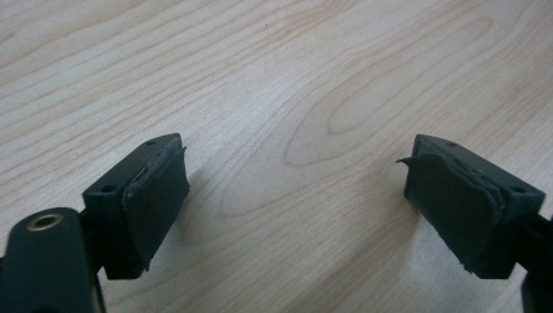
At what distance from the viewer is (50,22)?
133mm

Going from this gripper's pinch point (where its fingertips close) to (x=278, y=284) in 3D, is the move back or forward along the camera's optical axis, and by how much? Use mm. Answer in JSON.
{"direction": "back", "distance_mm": 24}

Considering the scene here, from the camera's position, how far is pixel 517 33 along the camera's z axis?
0.437 feet

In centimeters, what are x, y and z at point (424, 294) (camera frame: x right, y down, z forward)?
(4.6, 4.3, 8.7)

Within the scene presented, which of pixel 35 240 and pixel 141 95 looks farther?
pixel 141 95

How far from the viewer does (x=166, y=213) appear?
0.076 m

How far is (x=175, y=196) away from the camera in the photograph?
0.080 metres

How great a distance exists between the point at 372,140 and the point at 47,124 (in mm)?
127

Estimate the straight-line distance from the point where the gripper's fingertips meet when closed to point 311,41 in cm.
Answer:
5.8

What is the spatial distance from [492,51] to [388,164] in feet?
0.265

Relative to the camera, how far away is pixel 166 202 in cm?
7.5

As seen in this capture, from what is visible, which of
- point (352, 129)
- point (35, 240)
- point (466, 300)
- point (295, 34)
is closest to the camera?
point (35, 240)

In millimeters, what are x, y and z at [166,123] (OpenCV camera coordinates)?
(-43, -13, 111)

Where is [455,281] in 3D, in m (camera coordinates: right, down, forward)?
(0.057, 0.039, 0.089)

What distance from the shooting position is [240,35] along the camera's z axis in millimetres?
130

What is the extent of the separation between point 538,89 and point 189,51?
0.498 ft

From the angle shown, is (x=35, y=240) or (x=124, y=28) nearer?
(x=35, y=240)

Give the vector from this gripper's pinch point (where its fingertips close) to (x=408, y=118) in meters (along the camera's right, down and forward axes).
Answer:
(0.043, -0.018, 0.002)

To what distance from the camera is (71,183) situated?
100 millimetres

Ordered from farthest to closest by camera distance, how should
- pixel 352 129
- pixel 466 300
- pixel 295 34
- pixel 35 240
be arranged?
pixel 295 34 > pixel 352 129 > pixel 466 300 > pixel 35 240

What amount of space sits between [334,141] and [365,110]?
20 millimetres

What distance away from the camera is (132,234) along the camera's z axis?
0.061m

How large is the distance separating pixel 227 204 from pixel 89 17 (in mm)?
116

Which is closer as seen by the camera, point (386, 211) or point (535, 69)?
point (386, 211)

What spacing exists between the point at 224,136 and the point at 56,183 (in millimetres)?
62

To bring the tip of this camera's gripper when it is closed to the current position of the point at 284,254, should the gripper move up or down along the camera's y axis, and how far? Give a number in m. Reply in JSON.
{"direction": "down", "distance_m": 0.030}

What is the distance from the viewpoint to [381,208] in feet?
0.322
